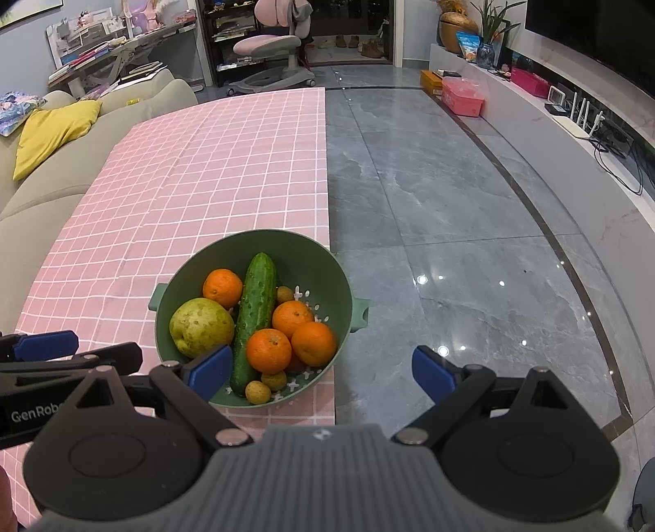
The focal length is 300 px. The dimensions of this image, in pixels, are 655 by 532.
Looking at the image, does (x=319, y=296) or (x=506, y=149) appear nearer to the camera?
(x=319, y=296)

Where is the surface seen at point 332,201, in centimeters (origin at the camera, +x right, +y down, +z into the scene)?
(3.8, -27.9, 111.9)

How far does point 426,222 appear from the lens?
1.018 metres

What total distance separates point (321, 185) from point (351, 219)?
553 millimetres

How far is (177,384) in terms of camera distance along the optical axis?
0.251ft

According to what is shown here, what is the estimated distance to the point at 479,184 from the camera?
1.142 m

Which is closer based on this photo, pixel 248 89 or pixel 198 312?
pixel 198 312

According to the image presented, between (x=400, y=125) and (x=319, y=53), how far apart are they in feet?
7.142

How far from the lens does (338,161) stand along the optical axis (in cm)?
128.2

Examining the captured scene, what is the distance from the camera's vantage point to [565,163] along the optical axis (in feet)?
3.194

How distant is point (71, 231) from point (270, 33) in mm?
2319

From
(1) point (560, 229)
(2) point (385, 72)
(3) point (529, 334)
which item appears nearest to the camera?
(3) point (529, 334)

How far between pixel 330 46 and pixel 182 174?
3.571 meters

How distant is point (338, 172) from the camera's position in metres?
1.234

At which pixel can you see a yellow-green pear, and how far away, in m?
[200,325], 0.269 m

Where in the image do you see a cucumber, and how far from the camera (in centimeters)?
(256, 311), 31.6 centimeters

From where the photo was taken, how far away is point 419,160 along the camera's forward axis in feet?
4.142

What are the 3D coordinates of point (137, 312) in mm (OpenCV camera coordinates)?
(-261, 51, 378)

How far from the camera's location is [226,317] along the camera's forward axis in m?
0.293

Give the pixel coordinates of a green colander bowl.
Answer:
(311,262)
